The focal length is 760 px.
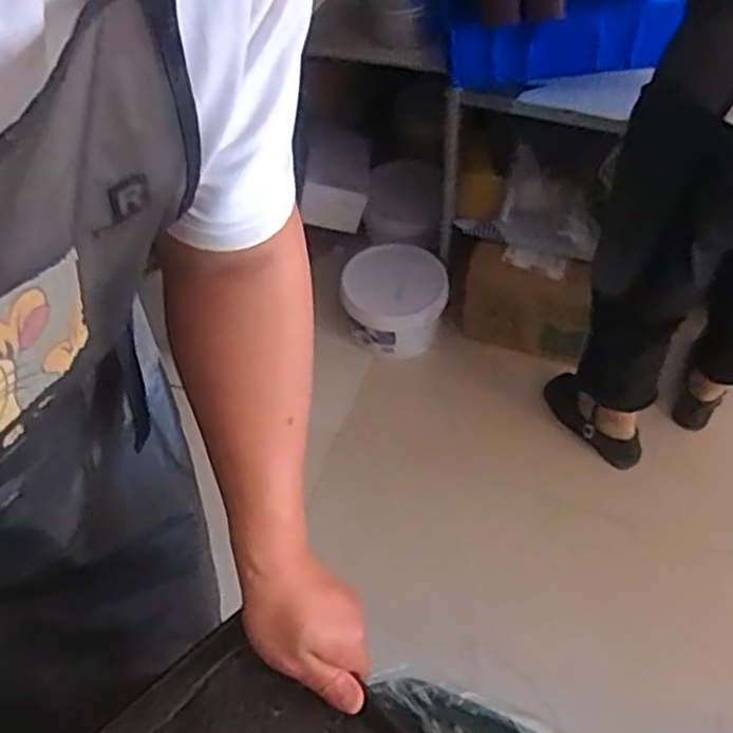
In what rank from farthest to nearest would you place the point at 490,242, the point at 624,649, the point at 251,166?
1. the point at 490,242
2. the point at 624,649
3. the point at 251,166

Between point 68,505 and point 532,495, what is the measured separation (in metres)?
1.204

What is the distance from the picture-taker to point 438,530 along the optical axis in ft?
4.851

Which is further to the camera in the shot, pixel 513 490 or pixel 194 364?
pixel 513 490

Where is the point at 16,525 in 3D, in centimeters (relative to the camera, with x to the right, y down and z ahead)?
(-21.8, 9.9, 47.4)

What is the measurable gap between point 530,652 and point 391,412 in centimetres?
53.0

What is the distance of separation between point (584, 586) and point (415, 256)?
0.771m

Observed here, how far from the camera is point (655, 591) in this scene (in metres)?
1.478

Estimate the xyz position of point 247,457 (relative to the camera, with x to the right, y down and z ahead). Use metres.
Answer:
(-0.081, 0.062, 0.516)

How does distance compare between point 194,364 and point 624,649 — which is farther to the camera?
point 624,649

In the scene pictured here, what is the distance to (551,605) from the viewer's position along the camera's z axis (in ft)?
4.772

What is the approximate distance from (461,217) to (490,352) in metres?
0.305

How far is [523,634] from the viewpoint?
1.400m

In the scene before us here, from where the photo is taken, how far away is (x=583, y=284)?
1536 mm

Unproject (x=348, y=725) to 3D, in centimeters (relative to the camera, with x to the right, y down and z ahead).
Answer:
(-1.3, 25.3, 53.6)

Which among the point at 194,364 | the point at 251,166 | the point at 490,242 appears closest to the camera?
the point at 251,166

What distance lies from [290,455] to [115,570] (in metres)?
0.244

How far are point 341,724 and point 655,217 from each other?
0.709m

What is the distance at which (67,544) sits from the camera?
540 mm

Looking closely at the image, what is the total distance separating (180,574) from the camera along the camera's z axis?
768 mm

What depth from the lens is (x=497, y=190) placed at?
153.9cm

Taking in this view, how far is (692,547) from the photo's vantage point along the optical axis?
1.525 meters

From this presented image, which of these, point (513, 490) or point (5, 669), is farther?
point (513, 490)
